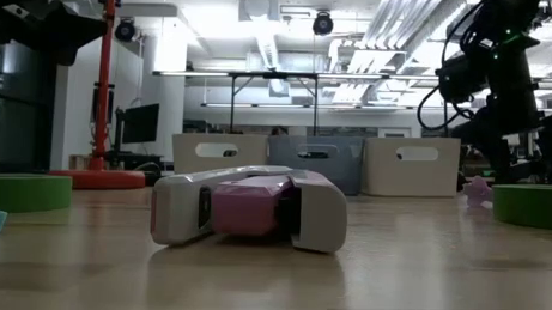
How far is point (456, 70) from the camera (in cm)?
63.8
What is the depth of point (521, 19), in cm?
58.4
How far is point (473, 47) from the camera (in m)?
0.603
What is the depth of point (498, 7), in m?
0.582
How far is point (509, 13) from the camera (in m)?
0.568
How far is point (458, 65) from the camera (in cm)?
65.1
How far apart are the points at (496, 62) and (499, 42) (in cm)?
5.3
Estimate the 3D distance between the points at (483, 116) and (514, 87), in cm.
7.3
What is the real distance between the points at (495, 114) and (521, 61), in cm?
8.5
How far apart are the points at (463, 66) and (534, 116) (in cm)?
13.1
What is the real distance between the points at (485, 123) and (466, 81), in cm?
9.9
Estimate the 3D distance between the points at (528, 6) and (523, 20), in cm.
2.2
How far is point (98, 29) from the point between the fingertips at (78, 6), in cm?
3.7
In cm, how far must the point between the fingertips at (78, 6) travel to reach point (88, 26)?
4.1
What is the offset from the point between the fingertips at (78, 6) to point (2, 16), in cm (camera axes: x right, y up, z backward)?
-8.2, -0.3, -1.8
